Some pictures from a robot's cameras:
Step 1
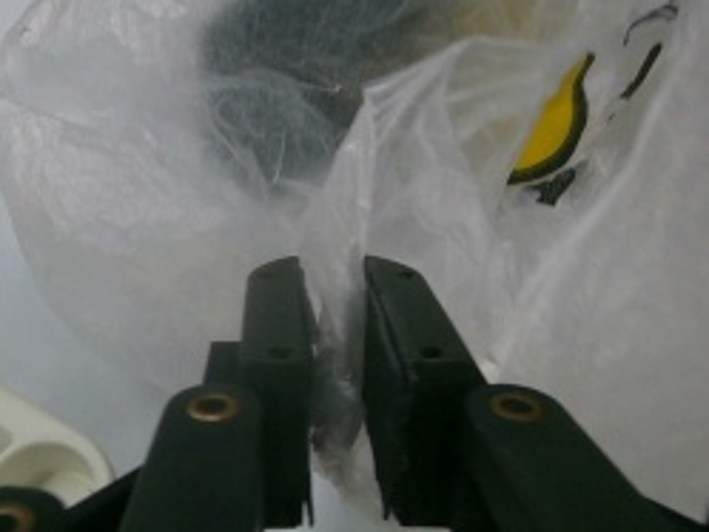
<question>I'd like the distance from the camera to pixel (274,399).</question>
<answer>About 3.0 inches.</answer>
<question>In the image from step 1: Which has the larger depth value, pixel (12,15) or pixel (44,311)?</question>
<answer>Pixel (12,15).</answer>
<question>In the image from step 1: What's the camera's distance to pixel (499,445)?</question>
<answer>About 2.6 inches.</answer>
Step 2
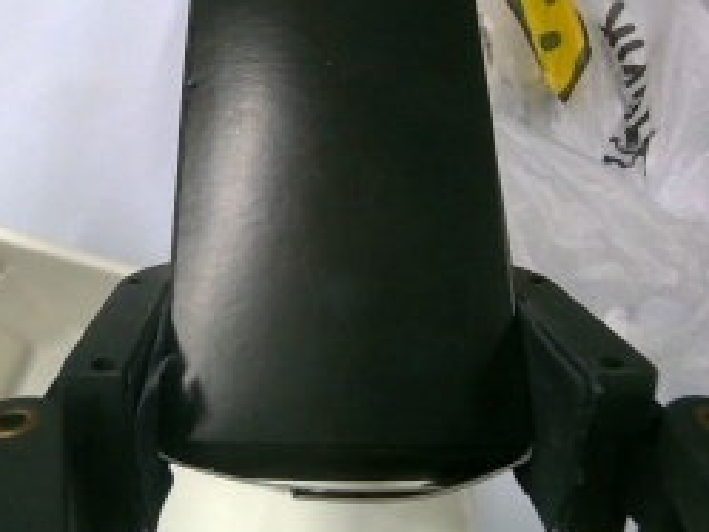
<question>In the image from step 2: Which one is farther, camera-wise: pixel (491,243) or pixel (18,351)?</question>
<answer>Pixel (18,351).</answer>
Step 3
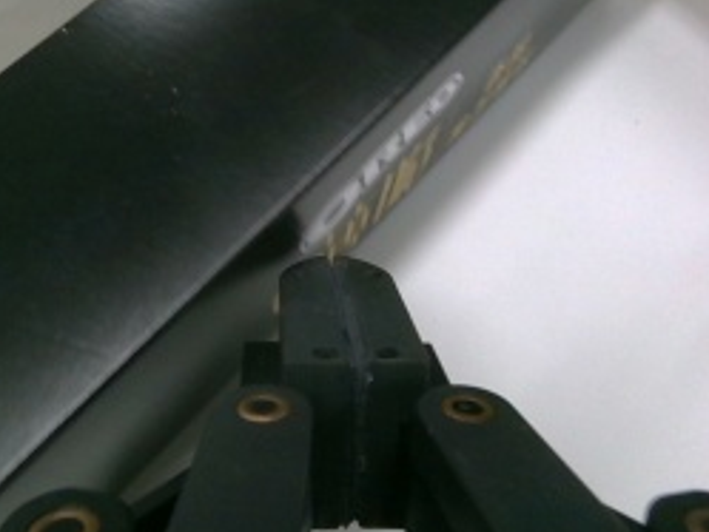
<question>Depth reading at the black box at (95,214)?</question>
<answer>About 3.4 inches.</answer>
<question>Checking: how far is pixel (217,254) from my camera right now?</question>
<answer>About 3.4 inches.</answer>
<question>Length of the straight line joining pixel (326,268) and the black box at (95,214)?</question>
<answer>About 1.4 inches.</answer>
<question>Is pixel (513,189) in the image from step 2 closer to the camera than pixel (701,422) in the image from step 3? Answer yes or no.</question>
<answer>No.</answer>
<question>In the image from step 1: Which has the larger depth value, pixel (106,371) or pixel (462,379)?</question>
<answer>Pixel (106,371).</answer>
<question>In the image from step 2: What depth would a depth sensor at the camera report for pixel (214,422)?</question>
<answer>About 3.1 inches.</answer>
